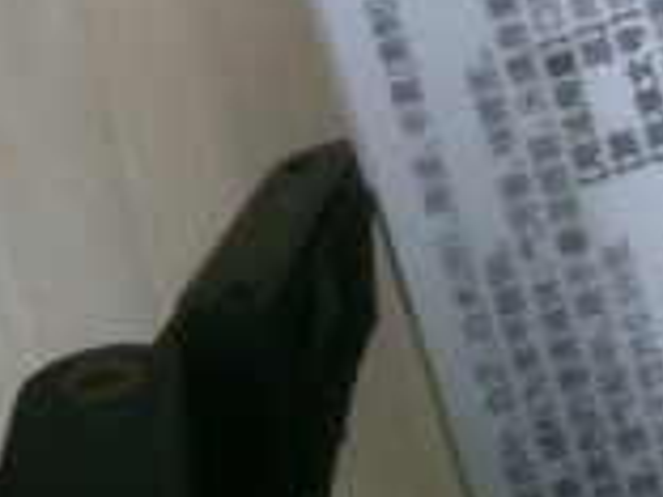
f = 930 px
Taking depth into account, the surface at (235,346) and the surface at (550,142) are 2.9 cm apart.
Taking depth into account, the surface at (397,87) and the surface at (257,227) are 2.9 cm apart.
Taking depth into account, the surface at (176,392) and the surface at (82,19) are 10.6 cm apart.
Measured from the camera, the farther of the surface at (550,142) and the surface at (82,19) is the surface at (82,19).
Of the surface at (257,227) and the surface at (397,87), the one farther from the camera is the surface at (257,227).
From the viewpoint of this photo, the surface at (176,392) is 6.8 cm away.
